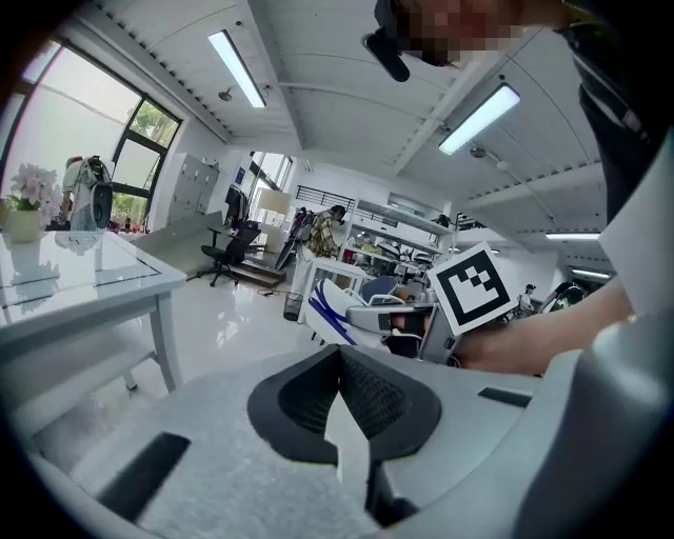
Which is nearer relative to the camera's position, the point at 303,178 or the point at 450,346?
the point at 450,346

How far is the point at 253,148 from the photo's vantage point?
282.2 cm

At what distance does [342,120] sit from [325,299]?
283.8 centimetres

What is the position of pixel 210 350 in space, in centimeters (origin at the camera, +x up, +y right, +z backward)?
(-61.7, -92.4, -89.9)

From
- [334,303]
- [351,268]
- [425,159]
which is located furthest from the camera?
[425,159]

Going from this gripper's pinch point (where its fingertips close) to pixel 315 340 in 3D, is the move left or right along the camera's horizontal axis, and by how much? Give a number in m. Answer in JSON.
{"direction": "left", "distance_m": 0.222}

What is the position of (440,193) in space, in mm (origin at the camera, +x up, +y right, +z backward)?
(1562, 2231, -2885)

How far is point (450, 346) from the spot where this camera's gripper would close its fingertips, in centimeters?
10.8

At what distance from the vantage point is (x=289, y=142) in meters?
2.74

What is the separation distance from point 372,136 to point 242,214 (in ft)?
11.79

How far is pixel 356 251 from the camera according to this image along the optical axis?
2.54m

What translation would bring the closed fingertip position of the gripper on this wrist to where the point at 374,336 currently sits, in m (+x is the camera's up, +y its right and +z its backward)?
(-0.044, 0.044, -0.096)

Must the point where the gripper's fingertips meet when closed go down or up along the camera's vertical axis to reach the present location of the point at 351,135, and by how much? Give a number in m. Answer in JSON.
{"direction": "up", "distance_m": 2.272}

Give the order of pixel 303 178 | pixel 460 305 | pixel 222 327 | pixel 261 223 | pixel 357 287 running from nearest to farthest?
pixel 460 305 → pixel 222 327 → pixel 357 287 → pixel 261 223 → pixel 303 178

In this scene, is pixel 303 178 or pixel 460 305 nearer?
pixel 460 305

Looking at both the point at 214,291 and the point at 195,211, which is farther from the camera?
the point at 195,211

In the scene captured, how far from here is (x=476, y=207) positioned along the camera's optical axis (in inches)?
106.81

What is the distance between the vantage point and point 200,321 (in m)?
1.14

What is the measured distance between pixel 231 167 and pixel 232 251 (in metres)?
2.77

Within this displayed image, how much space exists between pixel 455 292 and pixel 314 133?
11.054ft

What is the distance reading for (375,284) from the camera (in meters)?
1.45

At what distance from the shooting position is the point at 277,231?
14.917 ft

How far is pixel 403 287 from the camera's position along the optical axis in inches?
92.36

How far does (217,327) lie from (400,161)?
351.9 centimetres

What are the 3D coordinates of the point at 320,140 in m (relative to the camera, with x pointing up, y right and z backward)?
(2.411, -0.307, -2.583)

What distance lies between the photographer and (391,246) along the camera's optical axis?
2.65m

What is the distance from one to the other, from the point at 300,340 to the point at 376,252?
1827 mm
